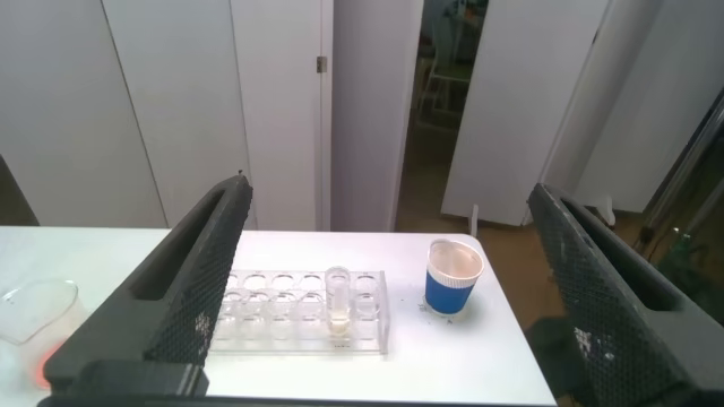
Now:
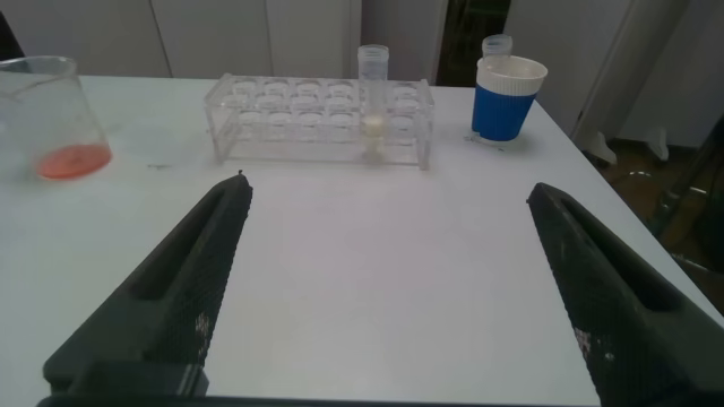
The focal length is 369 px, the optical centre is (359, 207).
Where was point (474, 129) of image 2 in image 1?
[427, 301]
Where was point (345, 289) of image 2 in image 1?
out of view
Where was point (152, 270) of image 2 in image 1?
on the gripper
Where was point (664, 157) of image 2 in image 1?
[611, 222]
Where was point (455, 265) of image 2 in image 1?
out of view
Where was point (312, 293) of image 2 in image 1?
out of view
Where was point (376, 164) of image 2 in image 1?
[342, 348]
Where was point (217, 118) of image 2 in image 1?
hidden
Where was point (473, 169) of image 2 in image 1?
[425, 349]
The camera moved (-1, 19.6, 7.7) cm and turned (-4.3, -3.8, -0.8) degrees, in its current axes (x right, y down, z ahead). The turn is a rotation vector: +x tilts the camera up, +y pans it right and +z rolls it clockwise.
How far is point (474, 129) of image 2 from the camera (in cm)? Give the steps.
Same point in image 1: (427, 301)
Lens distortion: small
Corrected for the turn = (427, 301) rotated by (4.3, 3.8, 0.8) degrees = (450, 274)
Shift in y = 274 - 129 = 145 px
Pixels from centre = 274 - 207 = 67 px
Depth = (focal length * move down - pixels from centre * move ahead) / shift = (369 * 19.6 - 67 * 7.7) / 145 = (7232.4 - 515.9) / 145 = 6716.5 / 145 = 46.3 cm
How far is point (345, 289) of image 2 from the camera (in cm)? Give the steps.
Same point in image 1: out of view, so can't triangulate
Depth: about 28.5 cm
